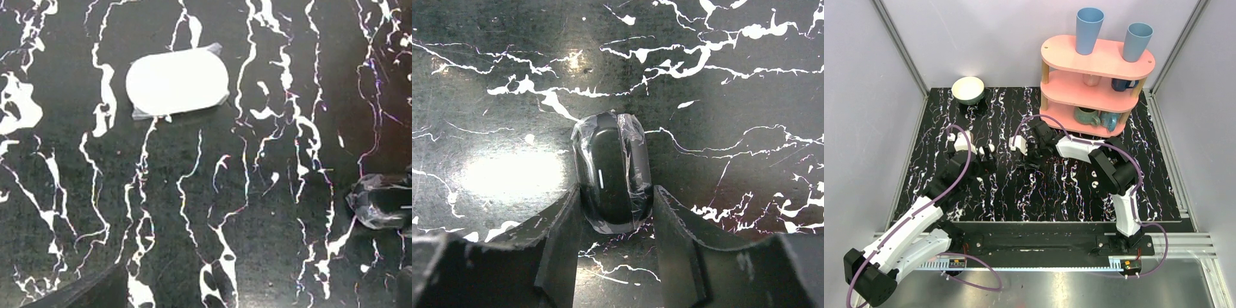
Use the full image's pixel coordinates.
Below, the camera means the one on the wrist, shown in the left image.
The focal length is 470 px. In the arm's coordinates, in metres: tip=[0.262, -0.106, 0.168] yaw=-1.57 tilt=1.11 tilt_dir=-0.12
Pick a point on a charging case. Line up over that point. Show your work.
Charging case: at (176, 85)
Spot straight below the gripper: (204, 299)
Error right in the picture ≈ -0.026 m
Error up in the picture ≈ 0.137 m
Picture right, in the arm's axes = (cos(yaw), sin(yaw)) = (cos(-1.57), sin(-1.57)) = (0.001, -1.000)
Picture up, in the arm's axes = (-sin(yaw), cos(yaw)) = (1.000, 0.001)
Move = error right · picture right + error up · picture up = -0.026 · (0.001, -1.000) + 0.137 · (1.000, 0.001) = (0.137, 0.026) m
New position = tip + move = (0.262, -0.106) + (0.137, 0.026) = (0.399, -0.080) m
Length of the move = √(0.137² + 0.026²) = 0.139 m
Already lined up (within 0.02 m)? 0.139 ≥ 0.02, so no
